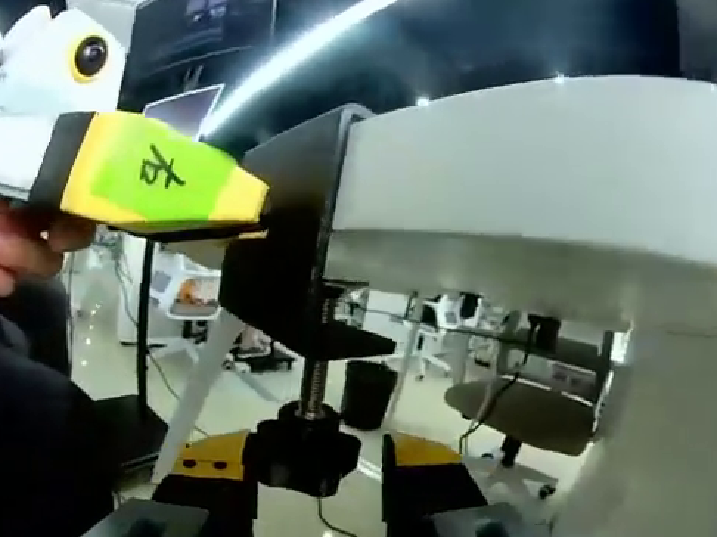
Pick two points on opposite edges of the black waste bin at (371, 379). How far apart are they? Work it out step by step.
Actual size ≈ 22.3 cm
Edges: (344, 393), (390, 399)
Size in the image = √((390 - 344)² + (399 - 393)²) = 46 px
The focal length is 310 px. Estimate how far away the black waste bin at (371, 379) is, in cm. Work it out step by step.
Distance from the camera = focal length · actual size / size in the image = 310 · 22.3 / 46 = 150.3 cm
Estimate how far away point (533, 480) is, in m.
0.832
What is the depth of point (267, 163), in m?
0.078
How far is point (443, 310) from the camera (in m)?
2.331
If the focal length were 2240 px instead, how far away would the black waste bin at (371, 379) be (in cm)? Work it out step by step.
Distance from the camera = focal length · actual size / size in the image = 2240 · 22.3 / 46 = 1085.9 cm
